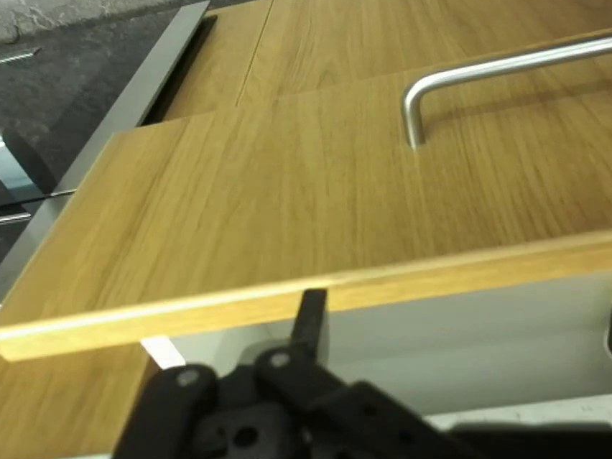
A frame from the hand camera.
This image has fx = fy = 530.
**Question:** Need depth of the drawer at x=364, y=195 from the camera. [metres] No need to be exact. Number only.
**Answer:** 0.21

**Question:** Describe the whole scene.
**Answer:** A close, tilted view shows an open drawer with a brown front and a silver bar handle, set among matching cabinet panels. A dark gripper is at the bottom of the view, near the drawer's top edge. A dark grey surface and some shiny metal parts can be seen at the upper left.

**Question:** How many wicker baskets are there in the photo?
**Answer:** There are no wicker baskets in the photo.

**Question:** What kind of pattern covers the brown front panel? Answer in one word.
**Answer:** Woodgrain

